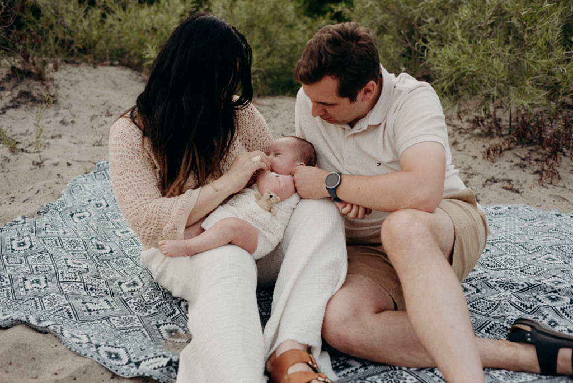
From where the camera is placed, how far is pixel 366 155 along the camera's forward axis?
2.65m

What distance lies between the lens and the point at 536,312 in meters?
2.75

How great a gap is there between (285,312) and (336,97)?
3.46 ft

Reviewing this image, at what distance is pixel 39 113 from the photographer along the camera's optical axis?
5.33 m

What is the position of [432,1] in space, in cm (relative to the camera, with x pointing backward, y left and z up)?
(-507, -148, 192)

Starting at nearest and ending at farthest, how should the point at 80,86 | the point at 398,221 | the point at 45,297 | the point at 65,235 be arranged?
the point at 398,221
the point at 45,297
the point at 65,235
the point at 80,86

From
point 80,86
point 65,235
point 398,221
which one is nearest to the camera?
point 398,221

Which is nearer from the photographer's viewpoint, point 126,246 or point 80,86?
point 126,246

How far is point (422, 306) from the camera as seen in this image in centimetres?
193

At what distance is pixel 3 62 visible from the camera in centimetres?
578

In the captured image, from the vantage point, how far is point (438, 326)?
187 centimetres

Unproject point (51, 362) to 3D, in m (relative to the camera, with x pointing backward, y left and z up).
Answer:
(-2.27, 1.06, -0.77)

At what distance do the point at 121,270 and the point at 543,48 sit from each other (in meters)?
3.90

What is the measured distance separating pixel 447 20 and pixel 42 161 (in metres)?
4.23

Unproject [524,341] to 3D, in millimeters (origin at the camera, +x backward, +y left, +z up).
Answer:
(-2270, -1071, -675)

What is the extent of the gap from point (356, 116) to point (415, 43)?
11.0 feet

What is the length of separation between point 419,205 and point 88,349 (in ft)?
5.40

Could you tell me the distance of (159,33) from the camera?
20.5 ft

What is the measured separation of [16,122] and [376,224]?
4.09 metres

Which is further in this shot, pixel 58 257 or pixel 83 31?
pixel 83 31

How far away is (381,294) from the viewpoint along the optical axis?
239 centimetres

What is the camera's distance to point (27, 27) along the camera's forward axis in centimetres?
604

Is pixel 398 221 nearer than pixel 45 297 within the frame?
Yes
